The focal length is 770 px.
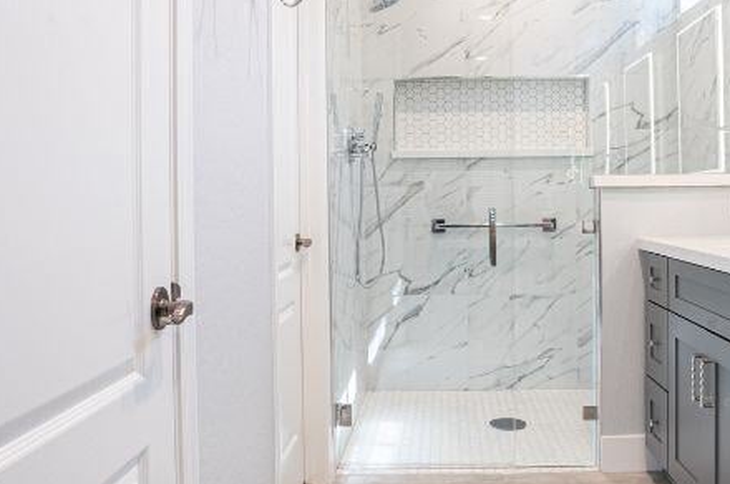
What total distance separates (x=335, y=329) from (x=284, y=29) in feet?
3.69

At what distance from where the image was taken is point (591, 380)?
301 cm

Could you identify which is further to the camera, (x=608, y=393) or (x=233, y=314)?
(x=608, y=393)

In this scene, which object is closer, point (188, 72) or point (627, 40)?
point (188, 72)

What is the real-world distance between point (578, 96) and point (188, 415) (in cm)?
253

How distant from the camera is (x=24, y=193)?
2.73 ft

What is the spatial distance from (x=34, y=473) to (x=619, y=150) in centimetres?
283

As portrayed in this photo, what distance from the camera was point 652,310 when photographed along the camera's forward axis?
2.74 metres

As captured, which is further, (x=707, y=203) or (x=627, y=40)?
(x=627, y=40)

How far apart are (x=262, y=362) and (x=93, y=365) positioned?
961 mm

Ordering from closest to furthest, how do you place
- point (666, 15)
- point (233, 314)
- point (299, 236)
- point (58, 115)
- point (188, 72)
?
point (58, 115) → point (188, 72) → point (233, 314) → point (299, 236) → point (666, 15)

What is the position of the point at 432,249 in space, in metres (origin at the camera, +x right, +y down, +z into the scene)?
(0.31, 0.03, 3.41)

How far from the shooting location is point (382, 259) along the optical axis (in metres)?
3.40

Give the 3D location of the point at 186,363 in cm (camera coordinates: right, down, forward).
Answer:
(-28, 20, 133)

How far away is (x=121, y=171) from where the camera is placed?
1068mm

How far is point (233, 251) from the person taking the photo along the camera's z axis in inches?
66.7

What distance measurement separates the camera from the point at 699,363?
2160 millimetres

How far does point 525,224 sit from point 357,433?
45.0 inches

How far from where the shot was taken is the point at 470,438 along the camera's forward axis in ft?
10.5

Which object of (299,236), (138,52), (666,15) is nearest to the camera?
(138,52)

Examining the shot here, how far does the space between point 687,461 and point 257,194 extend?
1.55m

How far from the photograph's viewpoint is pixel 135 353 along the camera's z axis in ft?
3.72

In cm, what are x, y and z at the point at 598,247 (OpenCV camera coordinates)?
(91, 2, 290)
